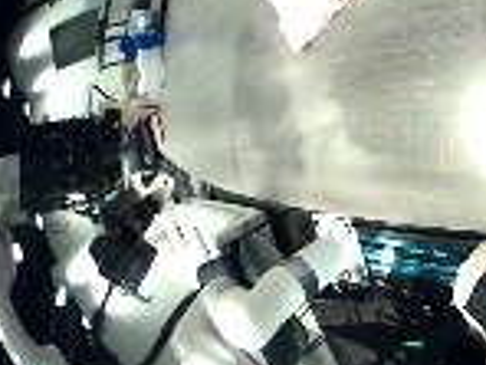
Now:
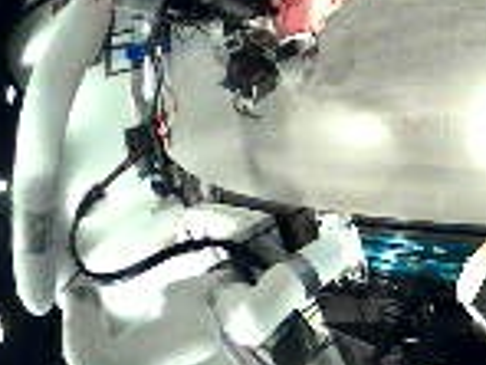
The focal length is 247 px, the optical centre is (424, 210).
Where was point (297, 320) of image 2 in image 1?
[291, 320]
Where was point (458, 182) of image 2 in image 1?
[456, 186]
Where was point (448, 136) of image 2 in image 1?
[449, 140]
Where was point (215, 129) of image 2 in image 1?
[209, 126]
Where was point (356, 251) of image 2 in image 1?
[354, 253]
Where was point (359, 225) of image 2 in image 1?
[358, 227]
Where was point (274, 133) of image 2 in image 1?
[270, 131]
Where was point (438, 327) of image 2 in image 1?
[435, 330]
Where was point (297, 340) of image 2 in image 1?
[289, 339]
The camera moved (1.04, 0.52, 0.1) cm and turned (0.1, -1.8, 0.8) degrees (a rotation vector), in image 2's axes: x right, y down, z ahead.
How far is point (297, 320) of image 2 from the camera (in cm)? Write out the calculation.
Same point in image 1: (291, 320)
Lens distortion: too large to triangulate
Depth: about 152.8 cm
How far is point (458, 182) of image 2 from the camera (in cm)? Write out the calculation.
Same point in image 1: (456, 186)
Lens distortion: small
With the camera's turn undone = (456, 186) rotated by (-0.1, 1.8, -0.8) degrees = (464, 186)
Disparity in x = 464 - 458 = 6 px, too small to triangulate
Depth: about 30.8 cm
